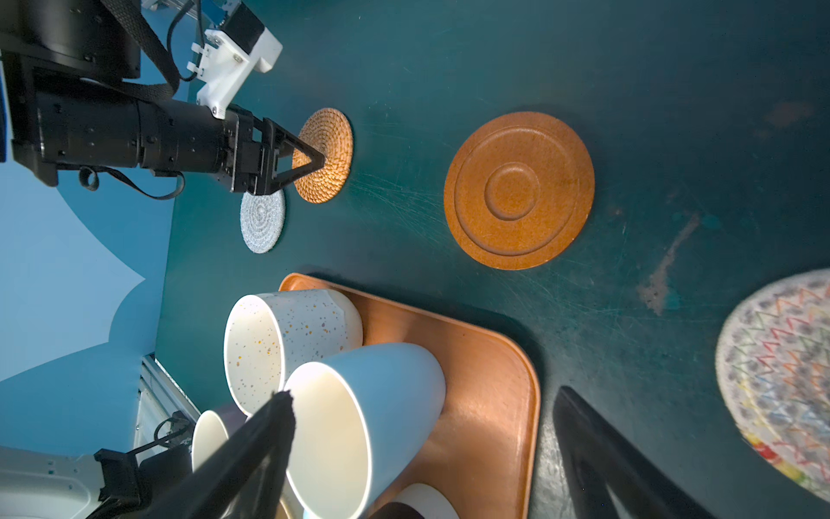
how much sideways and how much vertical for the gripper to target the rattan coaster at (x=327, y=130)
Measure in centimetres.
left by 10.4 centimeters / up by 4.0 centimeters
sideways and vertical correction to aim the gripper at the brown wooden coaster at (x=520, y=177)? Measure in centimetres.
right by 7.9 centimeters / up by 2.8 centimeters
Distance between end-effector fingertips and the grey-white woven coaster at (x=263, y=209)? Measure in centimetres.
38.7 centimeters
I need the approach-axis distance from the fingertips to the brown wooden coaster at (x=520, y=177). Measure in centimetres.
15.1 centimeters
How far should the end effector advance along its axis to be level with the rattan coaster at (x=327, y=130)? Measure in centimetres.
30.3 centimeters
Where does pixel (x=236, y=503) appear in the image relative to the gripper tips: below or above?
below
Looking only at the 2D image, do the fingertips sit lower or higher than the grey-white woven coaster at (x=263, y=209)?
lower
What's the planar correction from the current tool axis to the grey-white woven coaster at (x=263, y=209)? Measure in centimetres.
left by 21.0 centimeters / down by 6.0 centimeters
